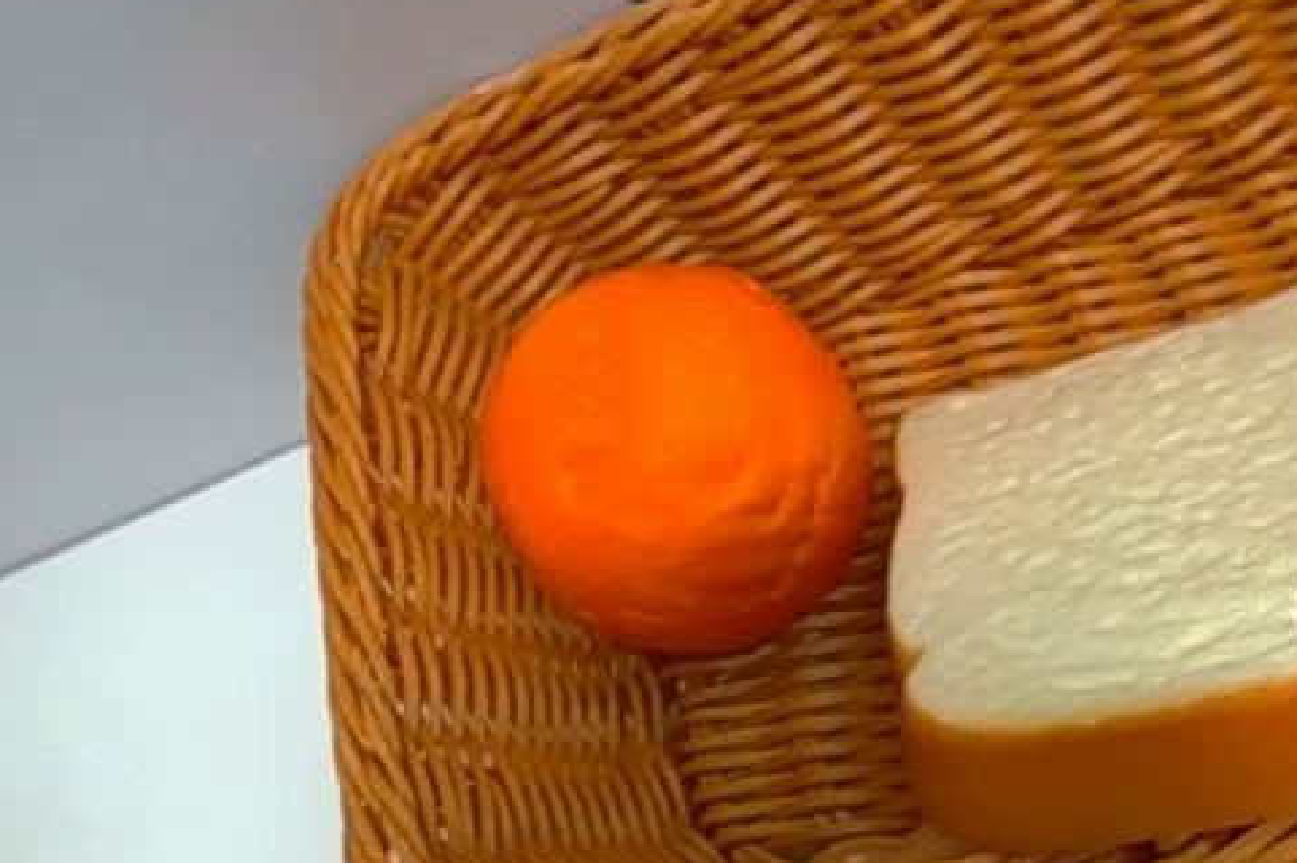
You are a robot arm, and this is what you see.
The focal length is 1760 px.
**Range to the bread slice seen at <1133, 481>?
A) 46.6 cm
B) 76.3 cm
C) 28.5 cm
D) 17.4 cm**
C)

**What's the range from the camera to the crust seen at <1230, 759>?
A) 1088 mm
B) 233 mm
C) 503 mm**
B)

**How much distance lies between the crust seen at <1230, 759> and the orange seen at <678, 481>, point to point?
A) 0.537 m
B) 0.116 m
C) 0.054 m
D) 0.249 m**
B)

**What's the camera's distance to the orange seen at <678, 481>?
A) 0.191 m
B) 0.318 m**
B)

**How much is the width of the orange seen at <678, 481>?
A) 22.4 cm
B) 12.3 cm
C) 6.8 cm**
C)

